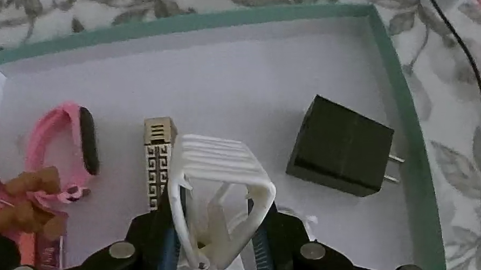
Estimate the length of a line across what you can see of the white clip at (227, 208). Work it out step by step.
Physical size ≈ 2.9 cm
Edges: (168, 199), (265, 214)
Size in pixels = √((265 − 168)² + (214 − 199)²) = 98 px
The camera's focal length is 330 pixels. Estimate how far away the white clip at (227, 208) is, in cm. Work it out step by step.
Distance = focal length × physical size ÷ size in pixels = 330 × 2.9 ÷ 98 = 9.8 cm
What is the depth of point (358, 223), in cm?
17.0
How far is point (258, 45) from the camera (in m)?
0.22
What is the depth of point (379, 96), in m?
0.20
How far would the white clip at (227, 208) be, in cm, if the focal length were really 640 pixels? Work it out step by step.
Distance = focal length × physical size ÷ size in pixels = 640 × 2.9 ÷ 98 = 18.9 cm
